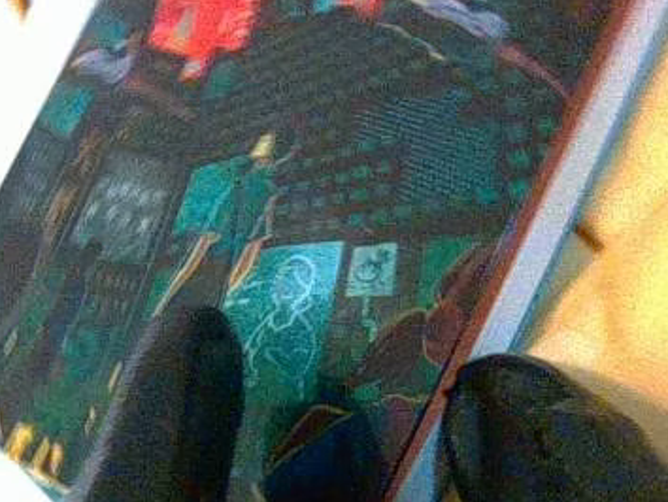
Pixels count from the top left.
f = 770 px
Depth reading at the point at (661, 234) (centimetres)? Round it.
Answer:
10 cm
Give the range difference of the point at (25, 233) relative to the point at (444, 431). Measure in centimetres. Round it.
Answer:
8 cm
Looking from the camera, how much further away is the point at (27, 267) than the point at (116, 278) (centimetres)? Round it.
Answer:
2 cm
Quick one: depth of the point at (391, 82) (centimetres)? Round it.
Answer:
12 cm
How far does the camera sit from the point at (250, 210) (centimetres)? Round it.
Answer:
13 cm
what's the real distance the point at (391, 82) to the point at (116, 278)
Measure in centimetres. Round it.
Answer:
6 cm
